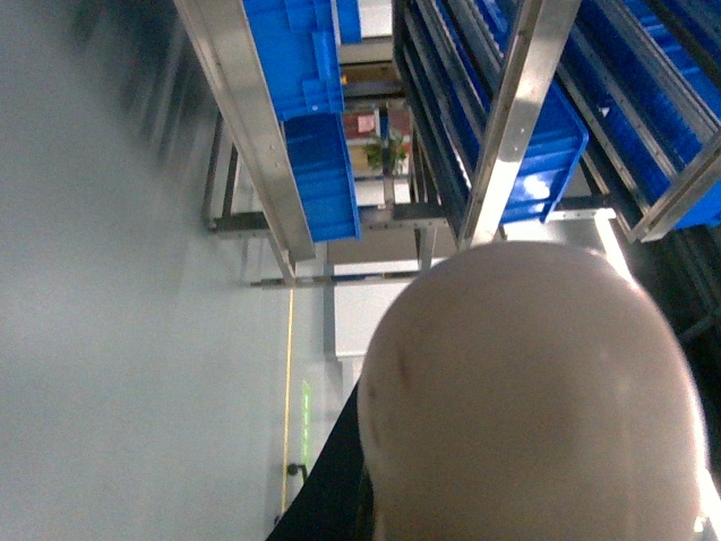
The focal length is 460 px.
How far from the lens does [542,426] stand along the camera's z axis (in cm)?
7.0

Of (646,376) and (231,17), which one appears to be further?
(231,17)

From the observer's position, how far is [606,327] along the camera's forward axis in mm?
73

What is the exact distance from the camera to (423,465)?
0.075 metres

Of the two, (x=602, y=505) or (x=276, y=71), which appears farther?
(x=276, y=71)

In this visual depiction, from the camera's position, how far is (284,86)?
91.9cm

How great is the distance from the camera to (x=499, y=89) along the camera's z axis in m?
0.971

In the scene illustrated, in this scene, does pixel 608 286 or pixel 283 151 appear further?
pixel 283 151

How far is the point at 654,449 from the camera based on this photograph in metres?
0.068

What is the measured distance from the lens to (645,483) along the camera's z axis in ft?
0.223

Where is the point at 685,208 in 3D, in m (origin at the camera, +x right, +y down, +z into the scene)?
(1.022, -0.195, 1.424)

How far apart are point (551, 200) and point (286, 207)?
2.658ft

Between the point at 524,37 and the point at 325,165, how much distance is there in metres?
0.521

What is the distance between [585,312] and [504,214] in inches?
56.10

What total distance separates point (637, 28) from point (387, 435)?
1853 mm

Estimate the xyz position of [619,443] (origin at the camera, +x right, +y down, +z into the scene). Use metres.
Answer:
(0.039, 0.026, 0.068)

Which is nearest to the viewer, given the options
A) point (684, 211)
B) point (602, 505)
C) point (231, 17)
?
point (602, 505)

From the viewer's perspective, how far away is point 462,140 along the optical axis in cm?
151.2

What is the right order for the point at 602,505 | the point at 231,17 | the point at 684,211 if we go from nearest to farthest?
the point at 602,505
the point at 231,17
the point at 684,211

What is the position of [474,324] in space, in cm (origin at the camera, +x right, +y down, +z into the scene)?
(2.0, 0.9, 7.8)

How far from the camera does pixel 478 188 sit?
4.200 feet
